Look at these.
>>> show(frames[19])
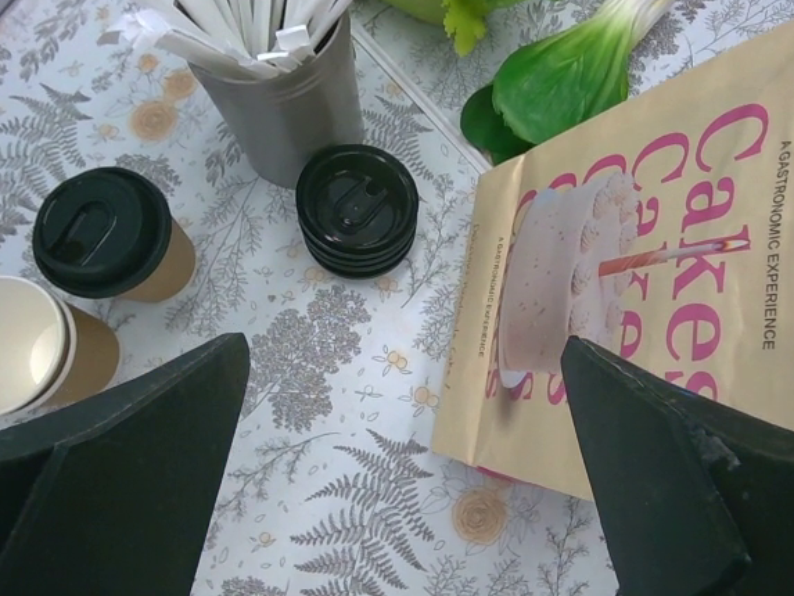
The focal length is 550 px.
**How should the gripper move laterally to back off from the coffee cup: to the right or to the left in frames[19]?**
Right

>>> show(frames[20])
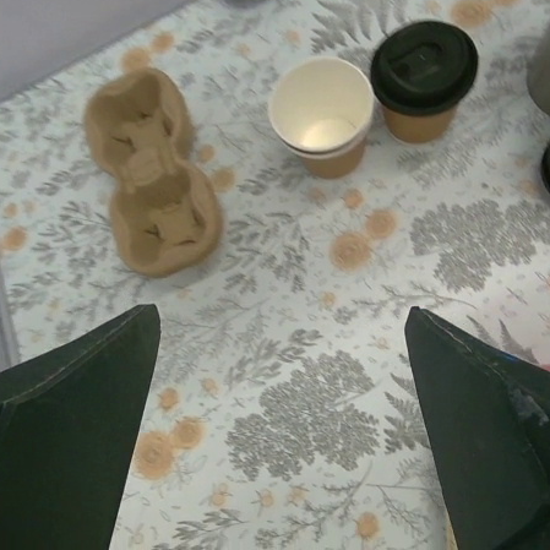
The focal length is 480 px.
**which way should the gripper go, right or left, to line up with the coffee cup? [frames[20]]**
Right

